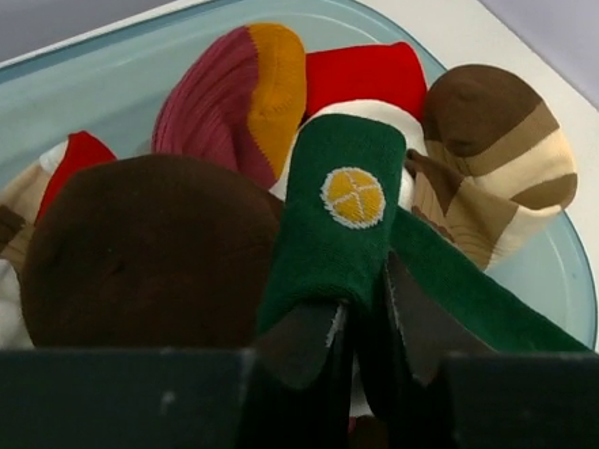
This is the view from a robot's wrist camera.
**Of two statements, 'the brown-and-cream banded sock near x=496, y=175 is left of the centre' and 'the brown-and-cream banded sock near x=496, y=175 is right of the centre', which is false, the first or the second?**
The first.

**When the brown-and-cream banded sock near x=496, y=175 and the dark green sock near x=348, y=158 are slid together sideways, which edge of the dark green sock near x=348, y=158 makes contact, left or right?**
Right.

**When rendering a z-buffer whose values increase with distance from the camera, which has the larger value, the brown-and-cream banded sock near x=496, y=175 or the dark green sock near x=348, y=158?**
The brown-and-cream banded sock.

